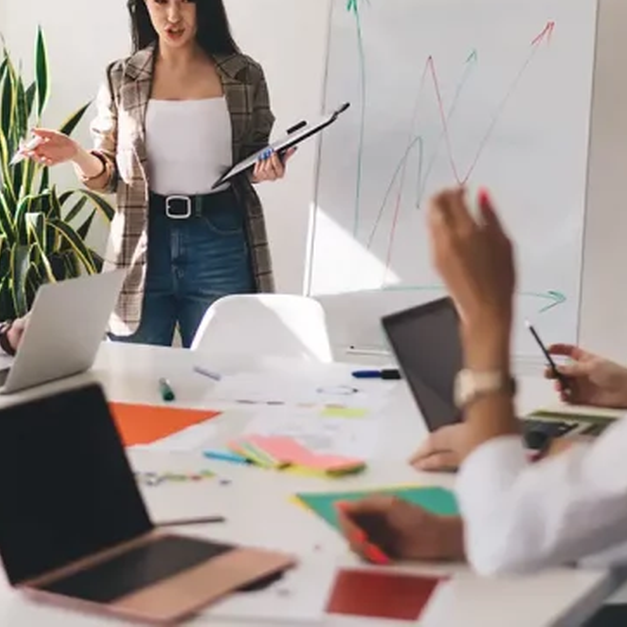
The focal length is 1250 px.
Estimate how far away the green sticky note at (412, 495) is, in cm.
165.1
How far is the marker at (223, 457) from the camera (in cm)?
186.4
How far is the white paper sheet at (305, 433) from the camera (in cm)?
202.1
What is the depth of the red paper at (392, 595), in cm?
134.3
